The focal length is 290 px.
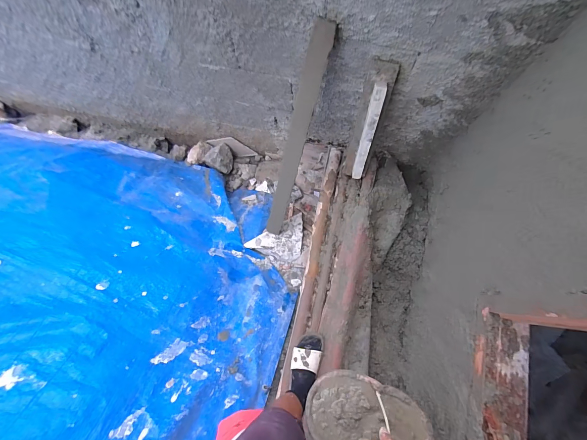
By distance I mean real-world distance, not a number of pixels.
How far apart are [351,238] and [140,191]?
1008 mm

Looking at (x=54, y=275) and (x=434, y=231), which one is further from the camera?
(x=434, y=231)

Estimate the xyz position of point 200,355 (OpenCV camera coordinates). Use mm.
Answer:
(-342, 501, 1079)

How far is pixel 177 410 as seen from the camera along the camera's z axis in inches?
35.84

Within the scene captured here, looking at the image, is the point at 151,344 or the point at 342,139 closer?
the point at 151,344

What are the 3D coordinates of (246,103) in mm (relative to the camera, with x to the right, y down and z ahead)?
(-211, -522, 1302)

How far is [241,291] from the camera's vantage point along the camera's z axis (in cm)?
135.5

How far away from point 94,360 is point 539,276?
119.7 cm

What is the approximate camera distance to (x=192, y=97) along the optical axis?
1361 millimetres

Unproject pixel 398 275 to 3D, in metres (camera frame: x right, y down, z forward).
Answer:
(0.482, 0.254, 1.343)

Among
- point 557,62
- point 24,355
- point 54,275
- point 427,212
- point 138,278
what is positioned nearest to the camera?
point 557,62

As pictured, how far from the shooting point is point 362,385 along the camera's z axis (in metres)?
0.760

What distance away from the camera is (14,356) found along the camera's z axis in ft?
2.640

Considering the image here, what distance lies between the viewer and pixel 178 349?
3.455 ft

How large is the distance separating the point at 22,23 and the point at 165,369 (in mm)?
1408

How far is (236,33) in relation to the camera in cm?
94.8

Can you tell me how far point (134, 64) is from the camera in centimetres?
121.1

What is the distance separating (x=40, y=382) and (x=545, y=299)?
4.093 ft

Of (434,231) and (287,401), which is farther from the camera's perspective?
(434,231)

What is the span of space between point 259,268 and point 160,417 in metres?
0.712

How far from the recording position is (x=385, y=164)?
1313 millimetres

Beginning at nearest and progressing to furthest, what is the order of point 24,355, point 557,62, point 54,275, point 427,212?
1. point 557,62
2. point 24,355
3. point 54,275
4. point 427,212

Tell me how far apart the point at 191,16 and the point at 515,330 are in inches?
51.12
